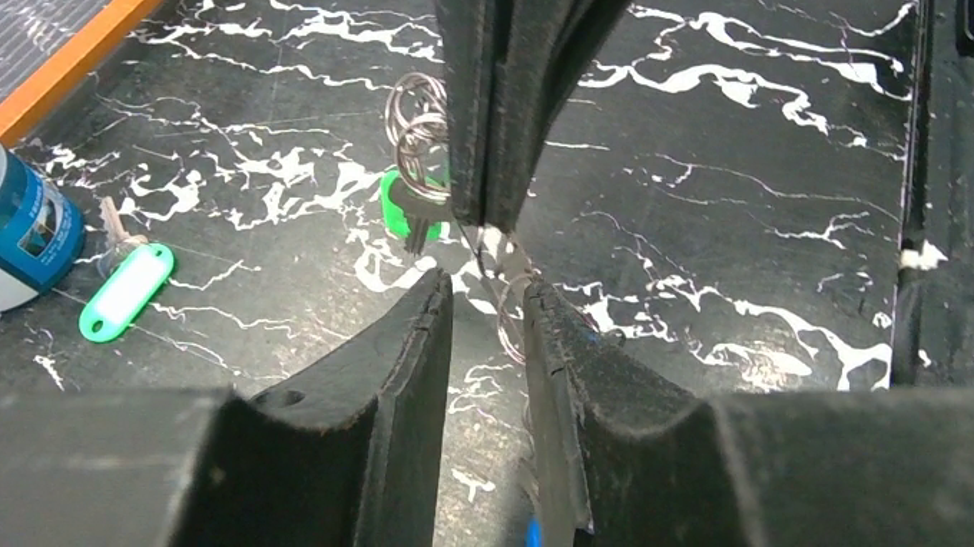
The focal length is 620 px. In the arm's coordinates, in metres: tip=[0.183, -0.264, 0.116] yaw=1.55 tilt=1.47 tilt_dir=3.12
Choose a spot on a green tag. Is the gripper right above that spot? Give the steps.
Green tag: at (112, 310)
Spot straight below the gripper: (509, 408)
Offset right in the picture ~ -0.172 m
Offset up in the picture ~ 0.045 m
Picture right, in the arm's axes = (cos(yaw), sin(yaw)) = (cos(1.55), sin(1.55)) = (0.021, 1.000)
Picture up, in the arm's axes = (-sin(yaw), cos(yaw)) = (-1.000, 0.021)
Move = offset right * picture right + offset up * picture up = -0.172 * (0.021, 1.000) + 0.045 * (-1.000, 0.021) = (-0.049, -0.171) m
Target = tip + move = (0.183, -0.264) + (-0.049, -0.171) = (0.134, -0.435) m
Length of the move = sqrt((-0.049)**2 + (-0.171)**2) = 0.178 m
Lined up (within 0.02 m)? 0.178 >= 0.02, so no
